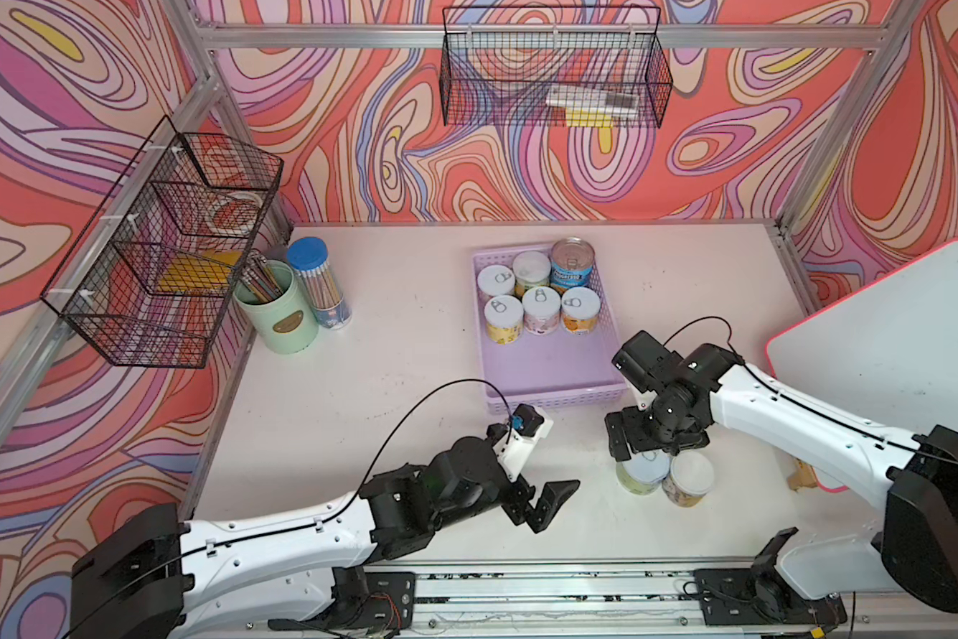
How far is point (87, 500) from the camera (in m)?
0.694
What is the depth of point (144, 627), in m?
0.407
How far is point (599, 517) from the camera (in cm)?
83.1
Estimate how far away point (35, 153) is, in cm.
61.7
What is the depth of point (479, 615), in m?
0.743
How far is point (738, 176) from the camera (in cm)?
117.6
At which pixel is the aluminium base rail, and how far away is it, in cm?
(459, 625), 73.6 cm
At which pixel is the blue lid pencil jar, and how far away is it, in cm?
(308, 258), 90.1 cm
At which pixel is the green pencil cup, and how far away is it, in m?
(268, 295), 0.937 m
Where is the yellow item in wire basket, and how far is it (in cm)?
(206, 271), 72.5 cm
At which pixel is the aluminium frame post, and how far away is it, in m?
(890, 51), 0.916 m
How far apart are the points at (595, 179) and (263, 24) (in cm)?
70.9
